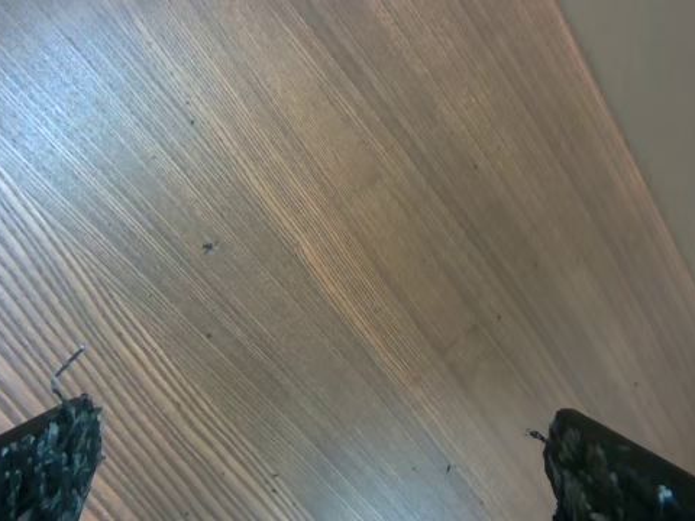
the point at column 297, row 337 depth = 37.1 centimeters
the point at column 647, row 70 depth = 47.5 centimeters
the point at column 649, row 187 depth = 55.2 centimeters
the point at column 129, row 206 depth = 31.9 centimeters
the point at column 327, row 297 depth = 38.2 centimeters
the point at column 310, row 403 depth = 37.6 centimeters
